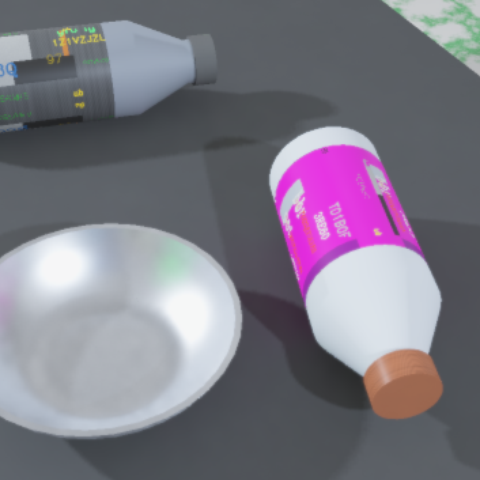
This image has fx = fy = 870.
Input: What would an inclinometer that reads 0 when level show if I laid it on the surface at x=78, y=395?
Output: 0°.
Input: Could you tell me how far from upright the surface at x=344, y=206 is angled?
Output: 76°.
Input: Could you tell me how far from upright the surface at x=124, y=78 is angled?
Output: 21°.
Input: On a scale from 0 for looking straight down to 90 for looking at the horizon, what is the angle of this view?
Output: 48°.
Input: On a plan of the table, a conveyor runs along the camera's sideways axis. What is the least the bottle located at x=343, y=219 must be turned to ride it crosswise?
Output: 10°.
